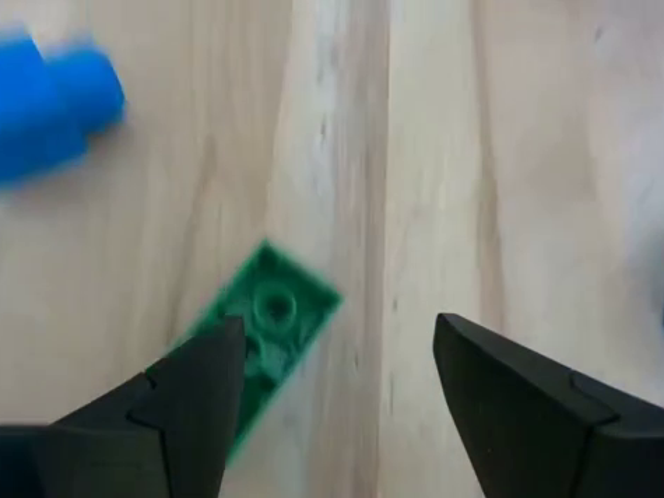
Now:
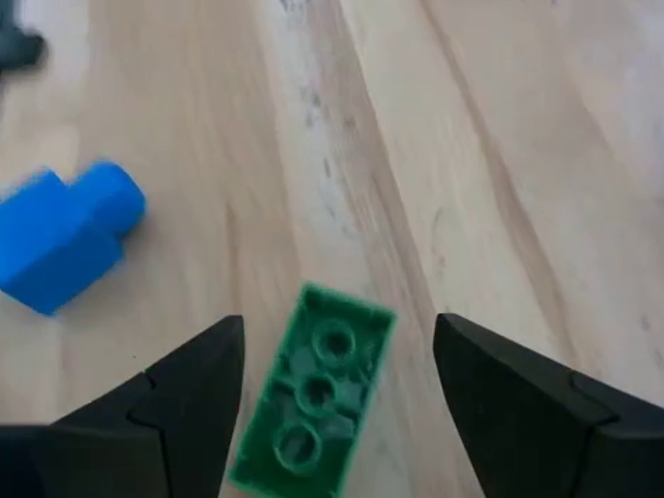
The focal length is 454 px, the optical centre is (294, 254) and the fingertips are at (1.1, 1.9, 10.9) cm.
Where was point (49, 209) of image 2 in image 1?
[18, 79]
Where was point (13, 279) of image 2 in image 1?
out of view
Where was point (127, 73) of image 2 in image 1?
out of view
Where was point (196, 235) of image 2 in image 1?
[169, 157]
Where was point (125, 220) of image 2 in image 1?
[98, 118]
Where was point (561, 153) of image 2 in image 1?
[552, 190]
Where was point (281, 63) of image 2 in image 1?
[311, 6]
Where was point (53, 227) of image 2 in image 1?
[16, 98]
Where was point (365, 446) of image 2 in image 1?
[273, 416]
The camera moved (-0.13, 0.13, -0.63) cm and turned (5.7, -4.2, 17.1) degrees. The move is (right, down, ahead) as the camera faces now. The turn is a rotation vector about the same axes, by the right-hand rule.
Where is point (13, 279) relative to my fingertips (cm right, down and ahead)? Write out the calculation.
Same point in image 1: out of view, so can't triangulate
Estimated depth: about 15.0 cm
Right of the camera = (x - centre x) * depth / focal length = (13 - 294) * 15.0 / 454 = -9.3 cm
Down from the camera = (y - centre y) * depth / focal length = (279 - 254) * 15.0 / 454 = 0.8 cm
From the fingertips = (right, down, depth) - fingertips = (-9.3, 0.8, 15.0) - (1.1, 1.9, 10.9) = (-10.4, -1.1, 4.1) cm
Between the fingers? no
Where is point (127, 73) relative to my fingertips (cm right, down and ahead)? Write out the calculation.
Same point in image 1: out of view, so can't triangulate
Estimated depth: about 23.2 cm
Right of the camera = (x - centre x) * depth / focal length = (127 - 294) * 23.2 / 454 = -8.5 cm
Down from the camera = (y - centre y) * depth / focal length = (73 - 254) * 23.2 / 454 = -9.2 cm
From the fingertips = (right, down, depth) - fingertips = (-8.5, -9.2, 23.2) - (1.1, 1.9, 10.9) = (-9.6, -11.1, 12.3) cm
Between the fingers? no
